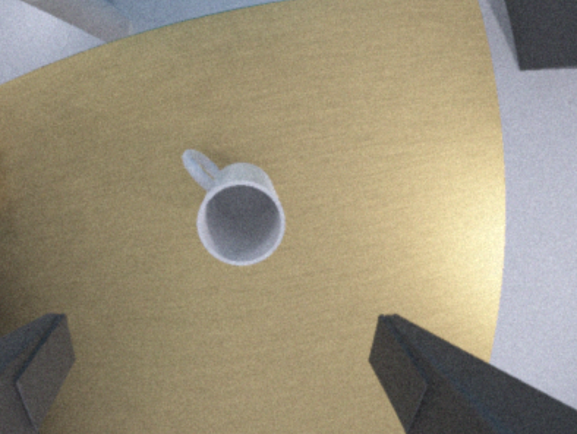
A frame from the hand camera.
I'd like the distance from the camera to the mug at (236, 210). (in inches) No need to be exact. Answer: 15 inches
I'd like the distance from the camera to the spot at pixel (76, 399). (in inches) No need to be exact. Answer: 17 inches
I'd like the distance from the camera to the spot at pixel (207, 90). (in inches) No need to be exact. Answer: 13 inches
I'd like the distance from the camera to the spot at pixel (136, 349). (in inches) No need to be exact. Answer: 16 inches
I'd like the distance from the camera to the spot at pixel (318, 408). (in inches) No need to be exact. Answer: 18 inches
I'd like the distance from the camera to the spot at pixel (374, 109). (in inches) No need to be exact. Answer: 14 inches
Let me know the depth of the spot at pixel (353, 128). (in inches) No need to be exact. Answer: 15 inches
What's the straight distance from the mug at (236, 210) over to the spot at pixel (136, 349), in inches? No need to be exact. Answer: 9 inches
